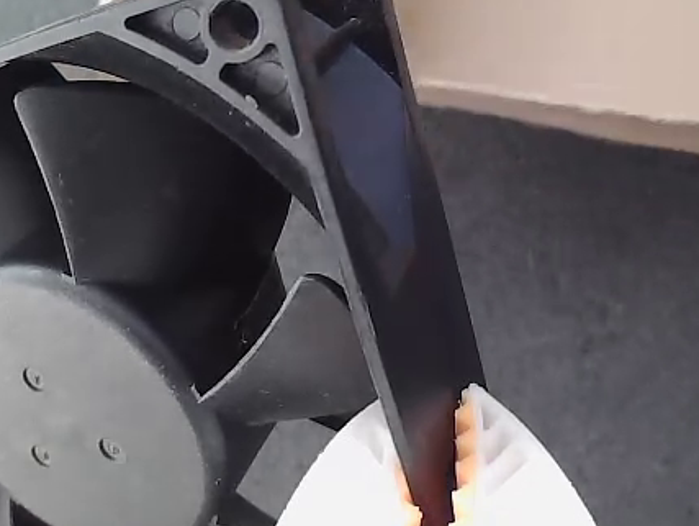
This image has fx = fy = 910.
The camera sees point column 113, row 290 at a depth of 13.2 cm.
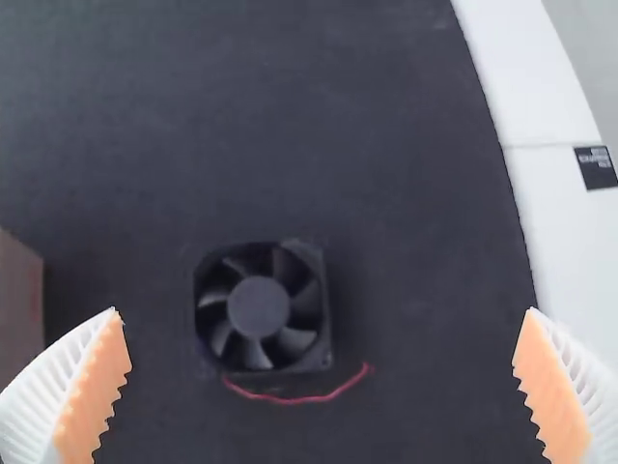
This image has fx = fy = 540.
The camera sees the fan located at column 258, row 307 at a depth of 35.9 cm.
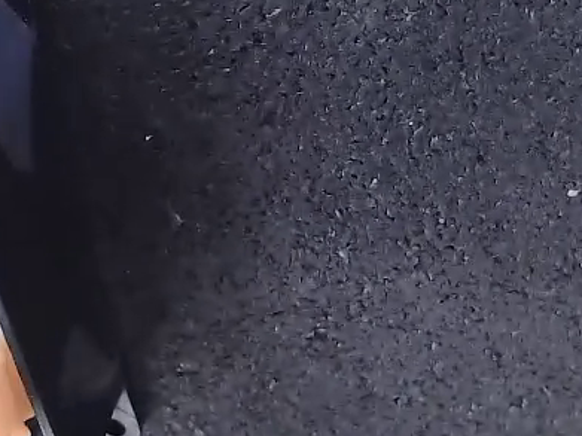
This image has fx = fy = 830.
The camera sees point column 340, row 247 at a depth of 11.9 cm.
